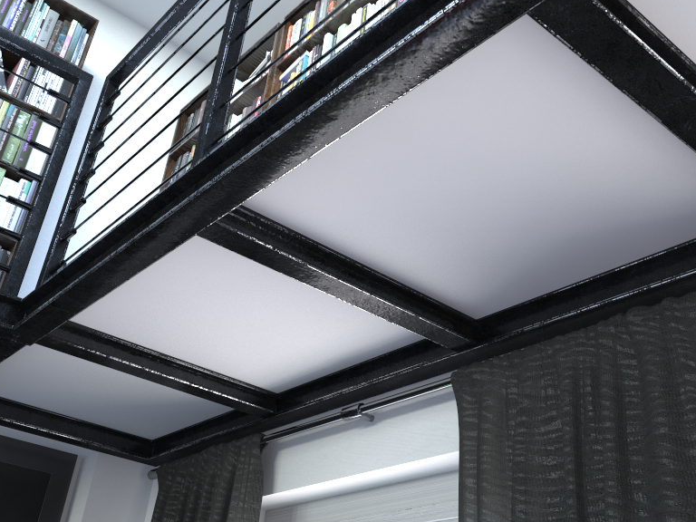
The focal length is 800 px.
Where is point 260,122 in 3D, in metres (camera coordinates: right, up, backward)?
(-0.16, 0.25, -1.46)

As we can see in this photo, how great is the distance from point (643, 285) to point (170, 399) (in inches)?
68.6

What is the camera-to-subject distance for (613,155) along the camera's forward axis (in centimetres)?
145

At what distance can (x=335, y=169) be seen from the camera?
1.56m

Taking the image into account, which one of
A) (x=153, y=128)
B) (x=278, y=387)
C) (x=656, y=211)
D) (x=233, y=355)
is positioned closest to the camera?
(x=656, y=211)

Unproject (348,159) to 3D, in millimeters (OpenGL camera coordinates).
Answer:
(1, 194, -1533)

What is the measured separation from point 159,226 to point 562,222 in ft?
2.73

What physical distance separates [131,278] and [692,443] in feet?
4.41

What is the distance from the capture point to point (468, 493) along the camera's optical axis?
1.89 meters

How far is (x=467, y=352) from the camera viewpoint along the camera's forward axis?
6.87 ft

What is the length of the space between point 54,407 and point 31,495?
38 cm

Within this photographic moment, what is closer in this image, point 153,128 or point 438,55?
point 438,55

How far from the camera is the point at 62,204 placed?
11.4ft

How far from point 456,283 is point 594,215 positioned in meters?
0.42

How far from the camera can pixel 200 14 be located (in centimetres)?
397

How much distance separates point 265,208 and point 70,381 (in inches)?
55.9

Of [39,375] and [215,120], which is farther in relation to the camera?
[39,375]

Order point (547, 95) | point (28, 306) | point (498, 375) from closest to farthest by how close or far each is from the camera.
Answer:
1. point (547, 95)
2. point (498, 375)
3. point (28, 306)

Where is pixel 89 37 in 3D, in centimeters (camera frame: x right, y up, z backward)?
(-114, 99, -352)

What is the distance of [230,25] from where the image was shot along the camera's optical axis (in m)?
1.85

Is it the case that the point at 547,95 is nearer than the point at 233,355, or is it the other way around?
the point at 547,95

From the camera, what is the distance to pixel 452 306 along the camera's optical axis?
2042 millimetres

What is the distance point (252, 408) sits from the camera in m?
2.66
